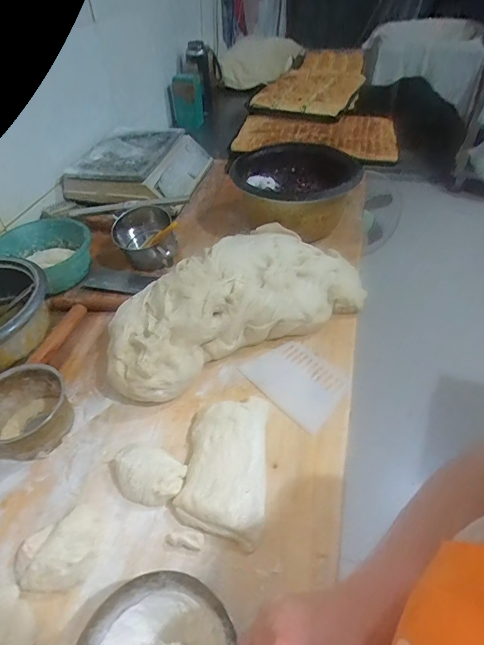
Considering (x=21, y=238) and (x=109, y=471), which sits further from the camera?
(x=21, y=238)

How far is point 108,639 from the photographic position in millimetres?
412

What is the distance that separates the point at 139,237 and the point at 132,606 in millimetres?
722

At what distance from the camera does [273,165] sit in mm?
968

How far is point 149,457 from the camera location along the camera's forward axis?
1.824ft

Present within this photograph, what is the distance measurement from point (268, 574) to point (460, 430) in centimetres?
160.3

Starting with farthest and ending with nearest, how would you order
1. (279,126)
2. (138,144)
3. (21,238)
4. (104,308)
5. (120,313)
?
1. (279,126)
2. (138,144)
3. (21,238)
4. (104,308)
5. (120,313)

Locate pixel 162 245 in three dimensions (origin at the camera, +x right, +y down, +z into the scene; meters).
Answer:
(-0.171, -0.165, 0.843)

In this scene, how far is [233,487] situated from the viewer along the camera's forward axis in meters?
0.53

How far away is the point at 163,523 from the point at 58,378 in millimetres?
279

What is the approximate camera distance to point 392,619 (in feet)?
0.99

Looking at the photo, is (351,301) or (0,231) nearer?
(351,301)

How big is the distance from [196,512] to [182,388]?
19.6cm

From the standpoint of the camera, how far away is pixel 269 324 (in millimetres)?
704

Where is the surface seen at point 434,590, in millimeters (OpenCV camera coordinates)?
(124, 173, 253)

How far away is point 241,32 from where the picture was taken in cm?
185.1

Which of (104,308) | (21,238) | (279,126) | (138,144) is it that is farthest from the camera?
(279,126)

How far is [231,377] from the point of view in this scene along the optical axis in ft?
2.29

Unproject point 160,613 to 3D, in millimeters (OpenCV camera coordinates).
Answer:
(-92, 325, 439)

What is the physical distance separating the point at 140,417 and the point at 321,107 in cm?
115.1

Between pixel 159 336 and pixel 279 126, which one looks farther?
pixel 279 126

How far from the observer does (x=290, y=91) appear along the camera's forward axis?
4.471ft

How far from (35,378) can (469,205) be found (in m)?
1.91
